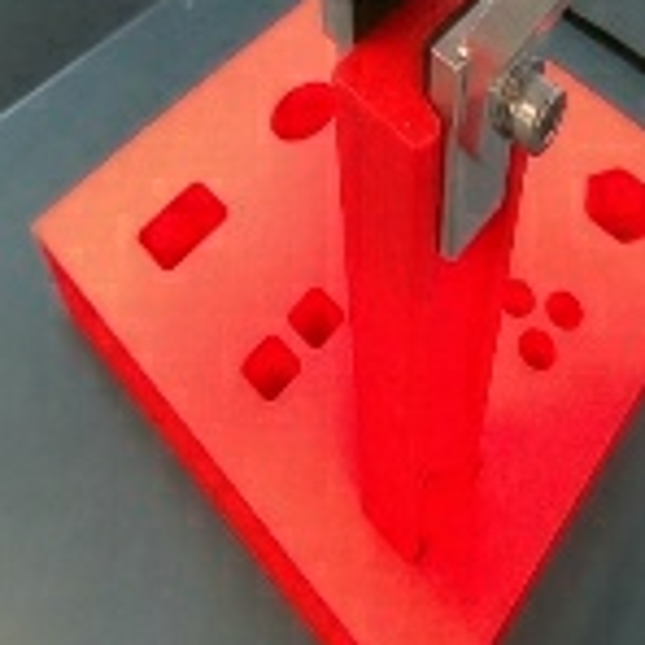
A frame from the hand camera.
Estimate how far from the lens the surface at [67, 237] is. 29.9 cm
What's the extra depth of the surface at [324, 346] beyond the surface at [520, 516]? 3.5 cm
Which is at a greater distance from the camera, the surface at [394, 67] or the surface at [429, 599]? The surface at [429, 599]
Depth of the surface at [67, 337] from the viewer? 33.8 cm
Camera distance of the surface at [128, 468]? 30.5 cm
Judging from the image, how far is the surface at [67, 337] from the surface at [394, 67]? 25.1 cm
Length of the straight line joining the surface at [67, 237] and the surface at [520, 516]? 20.5 cm
